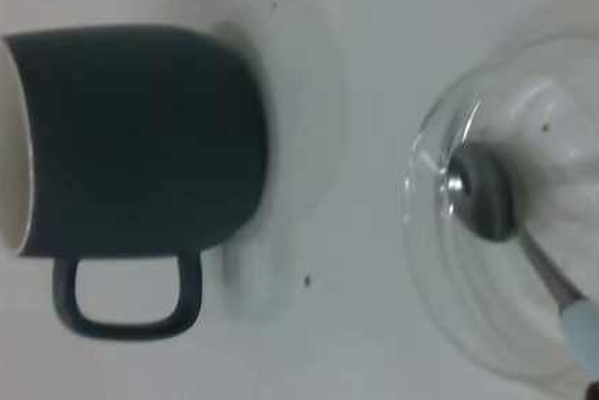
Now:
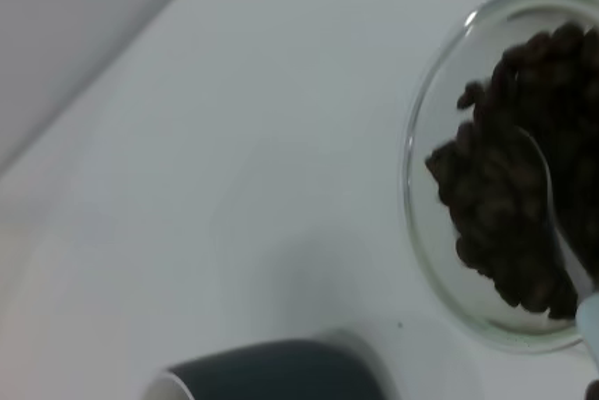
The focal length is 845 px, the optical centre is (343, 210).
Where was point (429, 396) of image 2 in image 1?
[299, 83]
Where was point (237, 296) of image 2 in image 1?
[137, 3]
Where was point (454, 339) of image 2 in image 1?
[323, 12]
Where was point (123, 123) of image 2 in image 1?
out of view
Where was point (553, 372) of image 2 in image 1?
[412, 32]
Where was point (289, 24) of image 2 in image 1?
out of view
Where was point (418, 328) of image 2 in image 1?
[292, 6]
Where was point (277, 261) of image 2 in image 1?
out of view
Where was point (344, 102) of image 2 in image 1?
out of view
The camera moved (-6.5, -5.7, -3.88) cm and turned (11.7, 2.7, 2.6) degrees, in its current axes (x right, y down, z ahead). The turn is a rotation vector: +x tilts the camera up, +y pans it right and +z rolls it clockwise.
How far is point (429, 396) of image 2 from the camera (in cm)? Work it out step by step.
Same point in image 1: (299, 83)
Lens distortion: small
With the camera's turn undone = (299, 83) rotated by (-11.7, -2.7, -2.6) degrees = (258, 259)
Shift in x = 258 - 429 = -171 px
Pixels from centre = 258 - 343 = -85 px
Depth = (focal length * move right - pixels from centre * move ahead) / shift = (845 * (-6.5) - (-85) * (-3.88)) / (-171) = (-5492.5 - 329.8) / (-171) = -5822.3 / (-171) = 34.0 cm
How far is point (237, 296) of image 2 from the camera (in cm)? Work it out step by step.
Same point in image 1: (137, 3)
Lens distortion: small
With the camera's turn undone = (137, 3) rotated by (-11.7, -2.7, -2.6) degrees = (95, 188)
Shift in x = 95 - 237 = -142 px
Pixels from centre = 95 - 343 = -248 px
Depth = (focal length * move right - pixels from centre * move ahead) / shift = (845 * (-6.5) - (-248) * (-3.88)) / (-142) = (-5492.5 - 962.24) / (-142) = -6454.74 / (-142) = 45.5 cm
